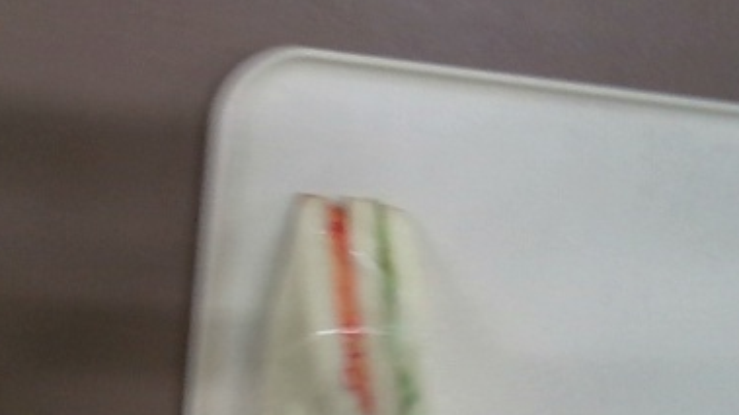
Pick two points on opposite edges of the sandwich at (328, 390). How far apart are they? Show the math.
Physical span ≈ 7.3 cm
Edge pixels: (260, 382), (425, 402)
Apparent span = √((425 − 260)² + (402 − 382)²) = 166 px
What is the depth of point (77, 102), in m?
0.30
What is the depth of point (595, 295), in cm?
33.2
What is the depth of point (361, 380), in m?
0.29
